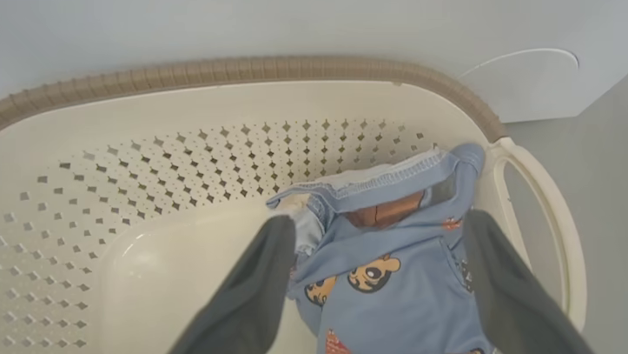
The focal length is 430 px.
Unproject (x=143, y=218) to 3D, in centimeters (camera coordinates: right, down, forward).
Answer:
(-12.9, 3.2, 36.1)

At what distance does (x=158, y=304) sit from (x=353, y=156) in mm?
185

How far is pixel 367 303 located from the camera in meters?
0.233

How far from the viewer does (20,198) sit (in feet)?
0.897

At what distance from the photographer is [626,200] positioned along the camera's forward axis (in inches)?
13.96

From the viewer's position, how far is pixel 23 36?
0.217m

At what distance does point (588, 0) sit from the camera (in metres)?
0.228

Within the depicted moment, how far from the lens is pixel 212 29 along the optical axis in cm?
22.5

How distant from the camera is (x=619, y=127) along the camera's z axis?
380mm

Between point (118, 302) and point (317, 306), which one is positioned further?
point (118, 302)

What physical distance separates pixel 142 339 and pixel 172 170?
0.127 metres

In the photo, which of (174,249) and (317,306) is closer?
(317,306)

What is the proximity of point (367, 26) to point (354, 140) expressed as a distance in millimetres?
99

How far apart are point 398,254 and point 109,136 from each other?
7.30 inches

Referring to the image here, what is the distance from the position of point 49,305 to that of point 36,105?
13.0cm

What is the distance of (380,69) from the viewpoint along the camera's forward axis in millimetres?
255

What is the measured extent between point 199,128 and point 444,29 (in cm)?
16.6

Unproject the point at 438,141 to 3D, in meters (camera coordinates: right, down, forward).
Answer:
(0.082, -0.023, 0.270)

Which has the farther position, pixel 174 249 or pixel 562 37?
pixel 174 249

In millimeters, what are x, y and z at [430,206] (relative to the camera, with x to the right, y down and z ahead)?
(63, 17, 226)

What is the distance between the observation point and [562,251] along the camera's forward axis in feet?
0.589
